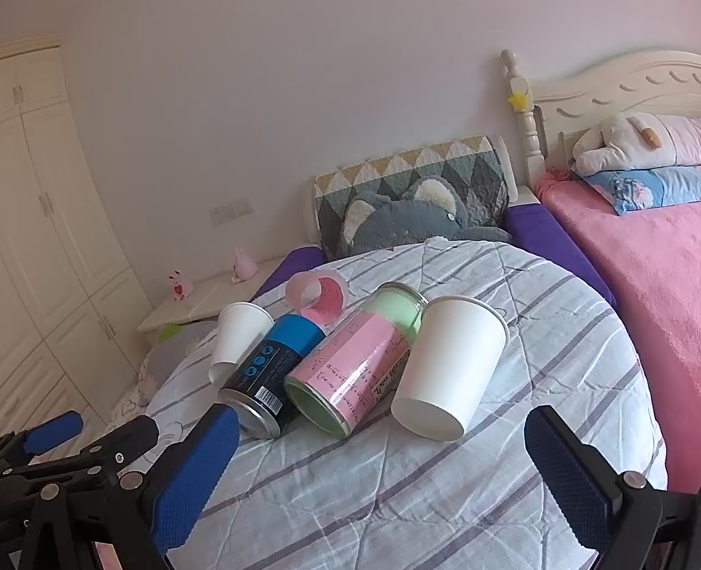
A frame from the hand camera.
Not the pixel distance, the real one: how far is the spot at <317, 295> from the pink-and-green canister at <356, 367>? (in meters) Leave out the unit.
0.182
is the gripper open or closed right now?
It's open, with the jaws well apart.
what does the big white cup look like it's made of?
It looks like paper.
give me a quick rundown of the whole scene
It's a bedroom with a round surface under a striped quilted cover, holding two white cups, a blue-and-black can, a pink-and-green canister and a pink translucent ring-like item. Behind it there's a chair back with a grey plush cushion, and a bed with pink bedding is on the right. Cream cabinets line the left side, and the gripper jaws show at the bottom corners.
